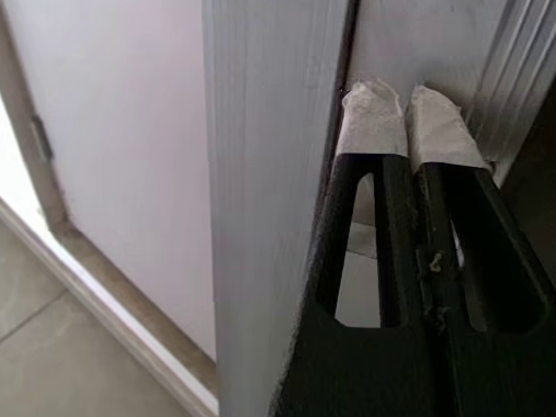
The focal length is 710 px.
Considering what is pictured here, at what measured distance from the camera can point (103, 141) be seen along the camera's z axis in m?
0.91

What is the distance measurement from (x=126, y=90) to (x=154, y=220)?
0.786 ft

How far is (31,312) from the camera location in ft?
4.67

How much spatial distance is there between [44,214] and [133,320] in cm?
24.1

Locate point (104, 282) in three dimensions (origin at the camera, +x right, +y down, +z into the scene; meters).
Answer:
(-0.291, 0.123, 1.268)

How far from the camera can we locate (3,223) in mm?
1523

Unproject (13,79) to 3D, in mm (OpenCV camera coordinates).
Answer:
(-363, -181, 1010)

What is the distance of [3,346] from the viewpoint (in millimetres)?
1387

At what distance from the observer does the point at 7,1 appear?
2.816ft

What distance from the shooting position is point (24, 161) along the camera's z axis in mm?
1147

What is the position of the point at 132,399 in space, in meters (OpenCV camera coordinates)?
(-0.255, 0.337, 1.339)

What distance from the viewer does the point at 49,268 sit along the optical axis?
144.7 centimetres

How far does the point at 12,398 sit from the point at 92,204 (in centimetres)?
43.2

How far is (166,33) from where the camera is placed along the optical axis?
2.009 ft

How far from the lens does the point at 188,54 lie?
60.9 cm
